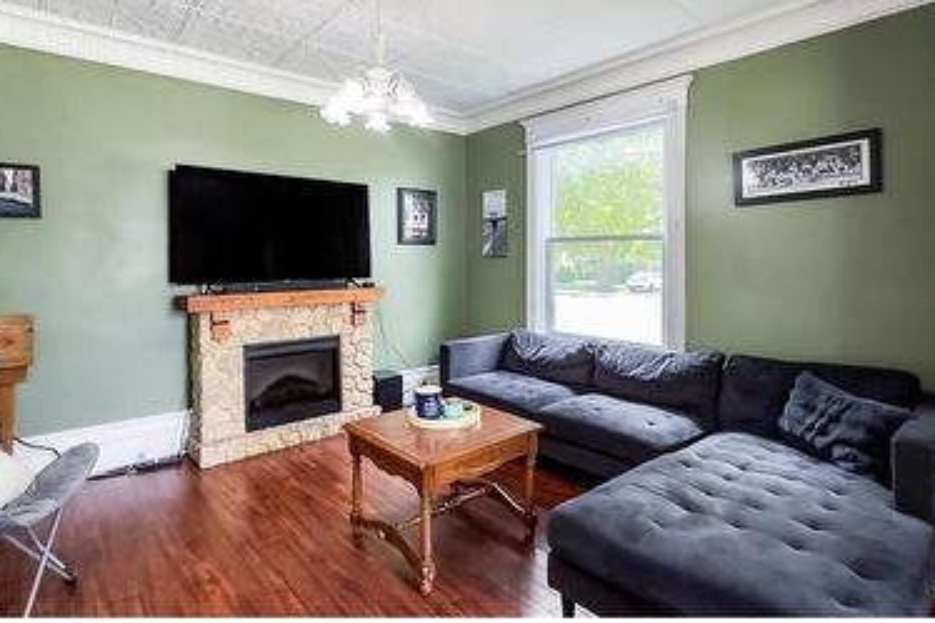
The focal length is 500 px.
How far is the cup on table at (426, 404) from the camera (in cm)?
227.7
